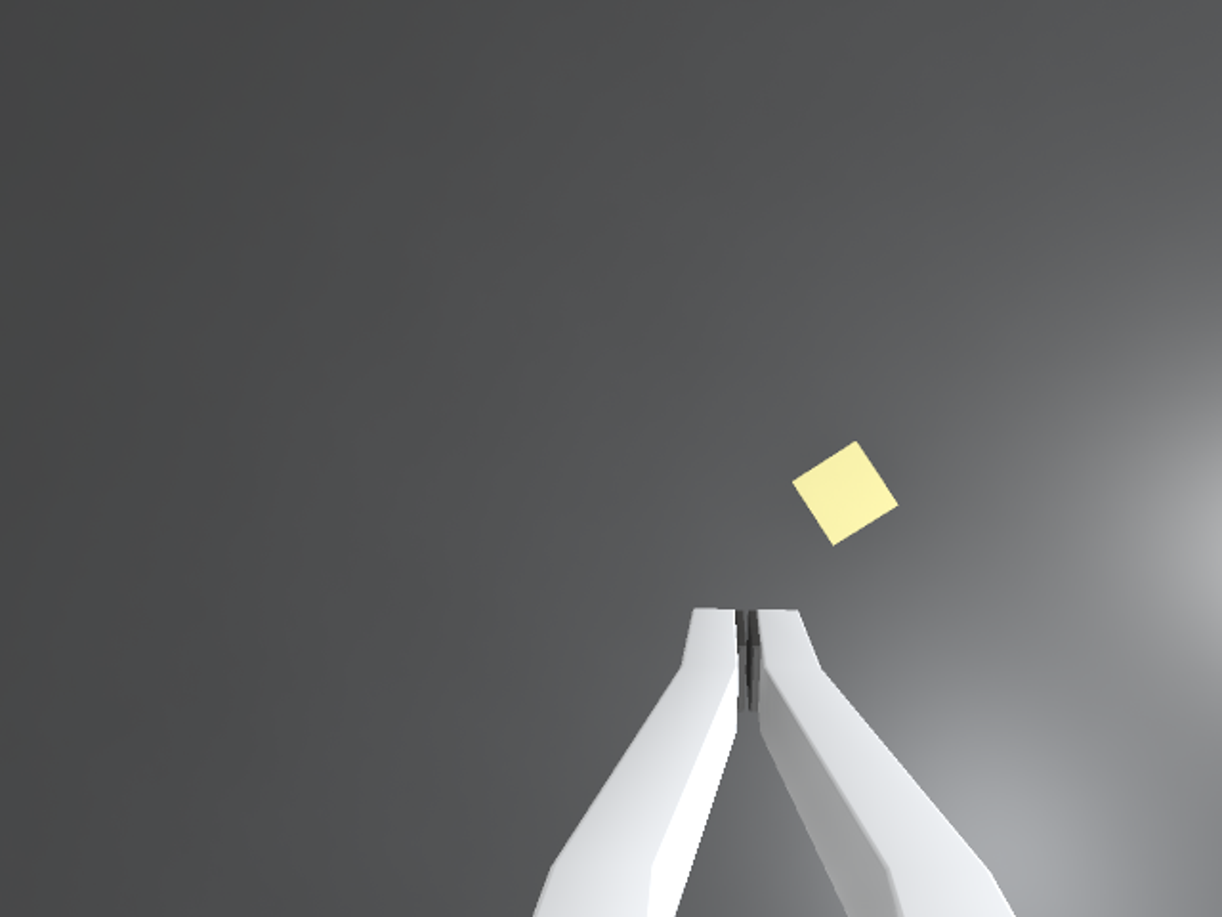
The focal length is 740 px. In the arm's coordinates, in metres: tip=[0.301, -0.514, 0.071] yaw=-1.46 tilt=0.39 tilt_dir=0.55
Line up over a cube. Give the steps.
Cube: pixel (844, 493)
Going straight down, the gripper lands at: (781, 576)
Gap right in the picture ≈ 0.023 m
Gap up in the picture ≈ 0.033 m
Picture right, in the arm's axes = (cos(yaw), sin(yaw)) = (cos(-1.46), sin(-1.46)) = (0.111, -0.994)
Picture up, in the arm's axes = (-sin(yaw), cos(yaw)) = (0.994, 0.111)
Move = gap right · picture right + gap up · picture up = 0.023 · (0.111, -0.994) + 0.033 · (0.994, 0.111) = (0.035, -0.019) m
New position = tip + move = (0.301, -0.514) + (0.035, -0.019) = (0.336, -0.533) m
Length of the move = √(0.035² + (-0.019)²) = 0.040 m
Lined up before moving (within 0.02 m)? 0.040 ≥ 0.02, so no
